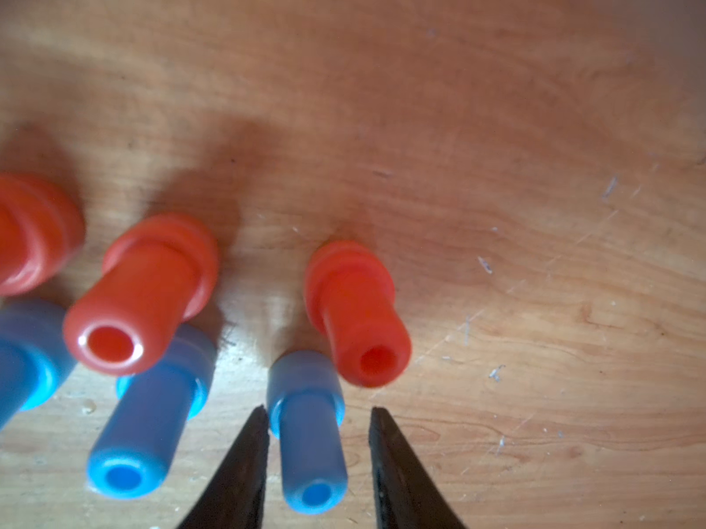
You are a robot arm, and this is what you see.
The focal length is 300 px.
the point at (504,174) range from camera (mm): 98
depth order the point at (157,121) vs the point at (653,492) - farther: point at (653,492)
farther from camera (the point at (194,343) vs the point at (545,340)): point at (545,340)
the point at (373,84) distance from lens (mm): 80
